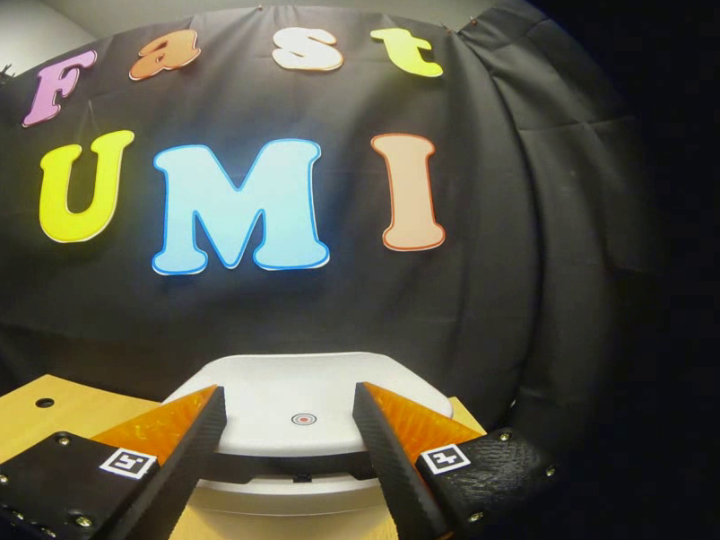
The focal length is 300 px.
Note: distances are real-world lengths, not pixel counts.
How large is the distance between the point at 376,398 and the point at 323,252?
0.438 metres

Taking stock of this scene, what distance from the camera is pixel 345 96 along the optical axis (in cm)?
56.6

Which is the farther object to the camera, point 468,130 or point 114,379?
point 468,130

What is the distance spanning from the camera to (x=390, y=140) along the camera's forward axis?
595 mm

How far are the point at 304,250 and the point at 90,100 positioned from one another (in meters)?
0.771

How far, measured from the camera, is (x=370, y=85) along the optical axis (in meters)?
0.581

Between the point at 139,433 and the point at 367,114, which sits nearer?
the point at 139,433

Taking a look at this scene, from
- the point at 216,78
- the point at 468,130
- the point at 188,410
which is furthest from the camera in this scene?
the point at 468,130

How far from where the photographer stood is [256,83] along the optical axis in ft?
1.679

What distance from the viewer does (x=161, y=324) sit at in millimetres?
480

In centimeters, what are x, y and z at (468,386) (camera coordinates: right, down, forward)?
(30.6, 34.1, 67.1)

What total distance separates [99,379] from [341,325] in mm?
625

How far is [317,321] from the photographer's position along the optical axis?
0.566m

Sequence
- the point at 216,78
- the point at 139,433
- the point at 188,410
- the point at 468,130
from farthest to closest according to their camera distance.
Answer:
the point at 468,130, the point at 216,78, the point at 188,410, the point at 139,433

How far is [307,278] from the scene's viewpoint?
55.6 cm

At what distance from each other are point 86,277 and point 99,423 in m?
0.379

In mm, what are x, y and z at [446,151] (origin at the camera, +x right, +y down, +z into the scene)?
(228, -323, 633)

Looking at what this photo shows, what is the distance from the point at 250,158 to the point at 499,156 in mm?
624

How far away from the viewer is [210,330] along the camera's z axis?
508mm

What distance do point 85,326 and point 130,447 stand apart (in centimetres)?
65.2

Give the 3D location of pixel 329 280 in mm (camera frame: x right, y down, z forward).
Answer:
(-60, 23, 568)

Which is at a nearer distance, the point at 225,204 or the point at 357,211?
the point at 225,204

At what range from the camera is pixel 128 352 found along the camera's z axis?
0.459m
